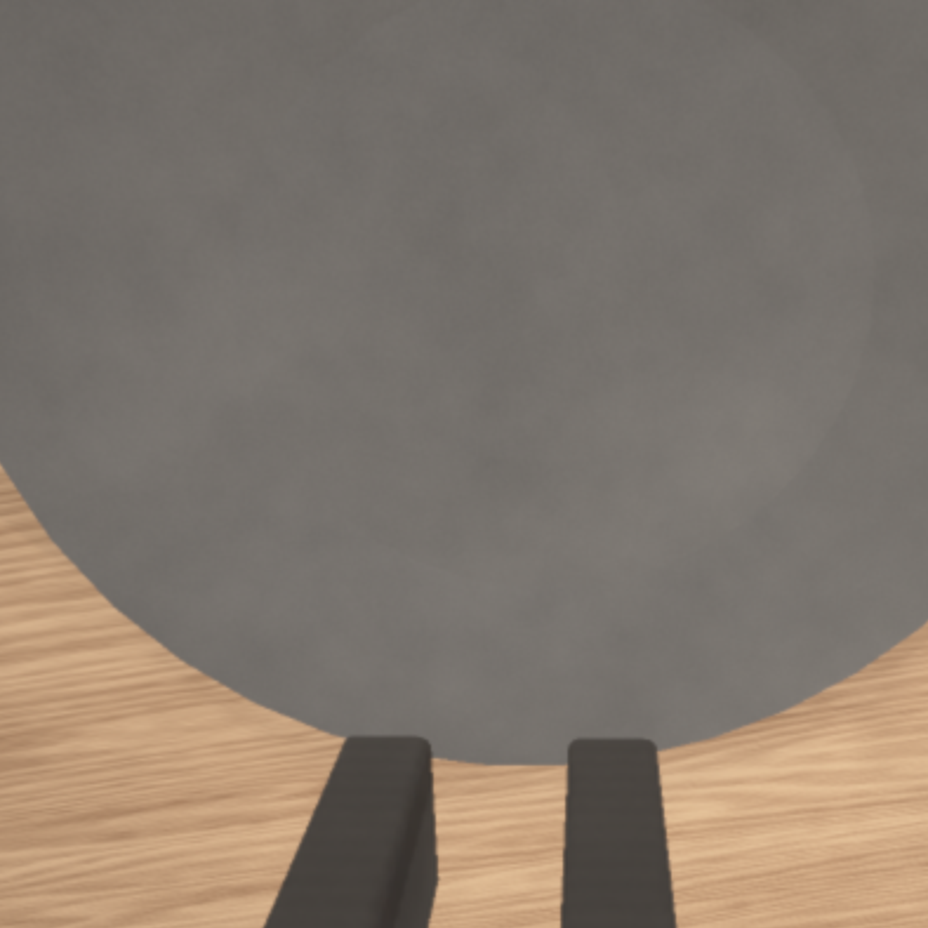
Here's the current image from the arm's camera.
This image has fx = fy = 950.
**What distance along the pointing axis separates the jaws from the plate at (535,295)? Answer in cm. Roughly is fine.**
It's 11 cm.

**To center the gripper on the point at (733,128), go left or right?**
Right, that's it.

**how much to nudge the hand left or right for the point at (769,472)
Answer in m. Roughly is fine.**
My estimate is 0.05 m to the right.

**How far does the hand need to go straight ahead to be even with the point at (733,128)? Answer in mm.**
Something like 111 mm.

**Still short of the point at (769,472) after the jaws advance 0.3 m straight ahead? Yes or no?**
no

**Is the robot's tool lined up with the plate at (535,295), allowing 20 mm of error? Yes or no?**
no

